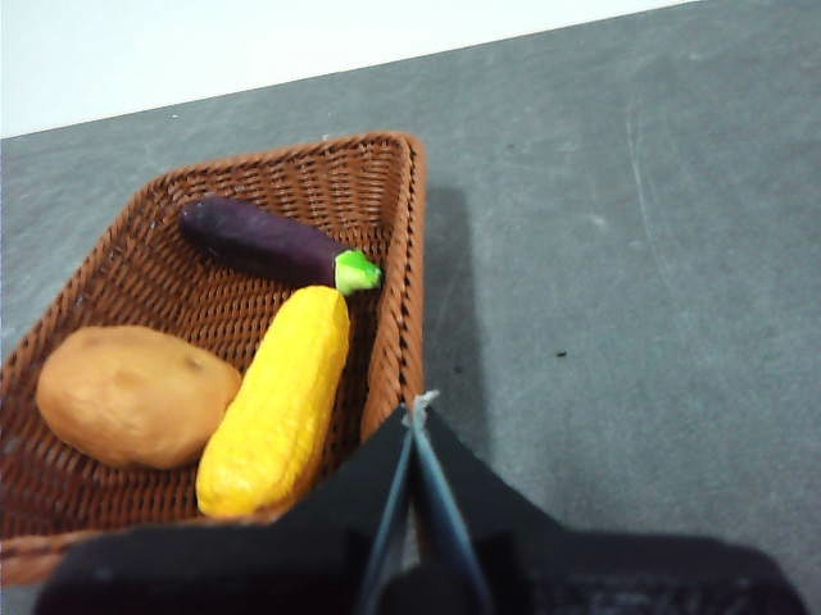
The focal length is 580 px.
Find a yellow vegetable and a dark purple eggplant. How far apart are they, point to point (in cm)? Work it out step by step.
Yellow vegetable: pixel (281, 397), depth ≈ 23.0 cm
Dark purple eggplant: pixel (262, 241), depth ≈ 34.0 cm
Offset in the image plane ≈ 8.3 cm
Depth offset = 34.0 − 23.0 = 11.0 cm
Distance = √(offset in the image plane² + depth offset²) = √(8.3² + 11.0²) = 13.8 cm
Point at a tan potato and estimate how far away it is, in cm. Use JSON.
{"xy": [134, 395], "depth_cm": 23.0}
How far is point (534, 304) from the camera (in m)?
0.322
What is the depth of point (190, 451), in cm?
23.7
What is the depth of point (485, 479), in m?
0.094
